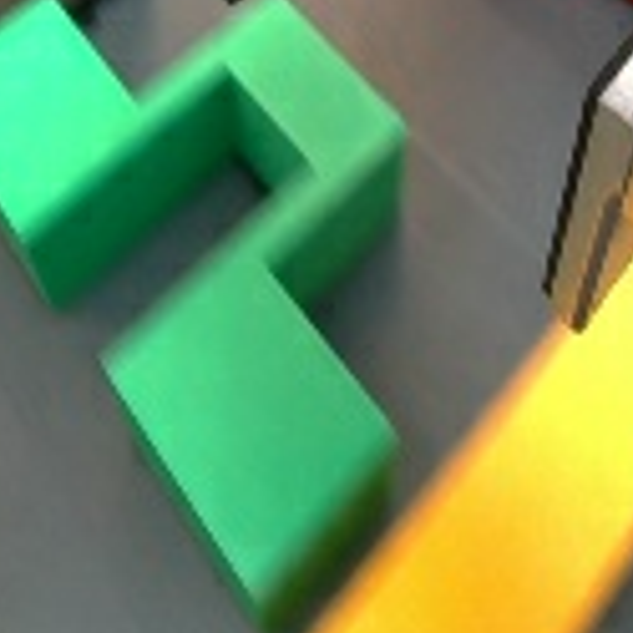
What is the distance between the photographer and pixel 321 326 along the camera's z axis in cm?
24.0

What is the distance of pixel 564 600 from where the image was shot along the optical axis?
169mm

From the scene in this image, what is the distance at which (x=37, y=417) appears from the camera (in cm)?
23.2

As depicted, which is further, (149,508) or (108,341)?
(108,341)

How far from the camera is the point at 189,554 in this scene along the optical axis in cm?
21.4

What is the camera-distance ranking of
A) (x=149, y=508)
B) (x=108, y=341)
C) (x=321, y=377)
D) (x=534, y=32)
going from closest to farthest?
1. (x=321, y=377)
2. (x=149, y=508)
3. (x=108, y=341)
4. (x=534, y=32)

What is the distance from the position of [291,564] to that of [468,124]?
139 millimetres

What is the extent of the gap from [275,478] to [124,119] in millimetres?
99

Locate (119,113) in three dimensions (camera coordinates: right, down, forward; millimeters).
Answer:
(-59, -46, 237)

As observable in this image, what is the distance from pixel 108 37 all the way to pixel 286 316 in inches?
5.30

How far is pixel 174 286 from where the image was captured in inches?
9.76

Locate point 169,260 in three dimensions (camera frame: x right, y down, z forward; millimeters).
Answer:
(-46, -13, 252)

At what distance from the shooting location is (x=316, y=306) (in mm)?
243

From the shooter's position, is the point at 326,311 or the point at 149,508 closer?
the point at 149,508

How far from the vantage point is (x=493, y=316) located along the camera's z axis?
239 mm

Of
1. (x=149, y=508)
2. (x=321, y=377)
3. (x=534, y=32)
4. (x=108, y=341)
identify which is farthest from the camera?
(x=534, y=32)

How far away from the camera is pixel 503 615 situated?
6.61 inches

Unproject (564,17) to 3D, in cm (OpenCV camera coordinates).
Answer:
(9.3, -8.4, 28.9)

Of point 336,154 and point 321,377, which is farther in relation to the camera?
point 336,154

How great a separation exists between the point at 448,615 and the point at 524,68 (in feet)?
0.545

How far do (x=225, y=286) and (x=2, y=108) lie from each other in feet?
0.281

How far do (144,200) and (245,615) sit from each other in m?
0.100

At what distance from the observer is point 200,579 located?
0.694 ft
